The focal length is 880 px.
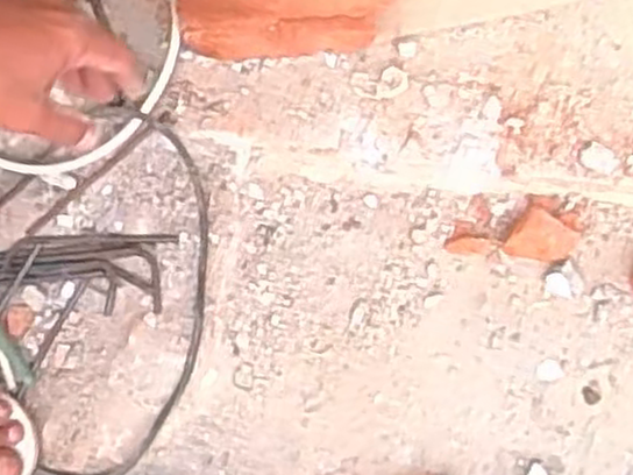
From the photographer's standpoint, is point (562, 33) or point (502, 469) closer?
point (502, 469)

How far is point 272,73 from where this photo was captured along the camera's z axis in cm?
91.1

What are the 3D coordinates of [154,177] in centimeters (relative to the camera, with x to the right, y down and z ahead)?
(-16.8, -6.2, 91.5)

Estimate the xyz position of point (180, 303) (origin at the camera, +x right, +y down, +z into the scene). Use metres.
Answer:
(-0.135, 0.066, 0.881)

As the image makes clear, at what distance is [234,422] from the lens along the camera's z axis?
0.85 meters

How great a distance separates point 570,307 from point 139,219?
445 mm

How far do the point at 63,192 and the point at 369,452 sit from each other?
40.6cm

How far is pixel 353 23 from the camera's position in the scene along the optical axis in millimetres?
861

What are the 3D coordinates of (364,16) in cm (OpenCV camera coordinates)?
(4.5, -20.6, 82.6)

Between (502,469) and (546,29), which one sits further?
(546,29)

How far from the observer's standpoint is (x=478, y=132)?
886 mm

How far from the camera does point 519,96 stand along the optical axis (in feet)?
2.96

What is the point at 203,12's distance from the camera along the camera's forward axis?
31.86 inches

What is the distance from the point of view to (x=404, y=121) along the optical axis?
0.89 meters

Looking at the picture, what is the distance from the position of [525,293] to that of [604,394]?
0.12m

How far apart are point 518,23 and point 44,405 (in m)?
0.62

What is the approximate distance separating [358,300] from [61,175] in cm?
33.2

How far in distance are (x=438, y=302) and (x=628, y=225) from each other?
8.49 inches

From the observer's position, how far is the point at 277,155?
907 millimetres

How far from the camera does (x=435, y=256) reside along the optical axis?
91.0cm
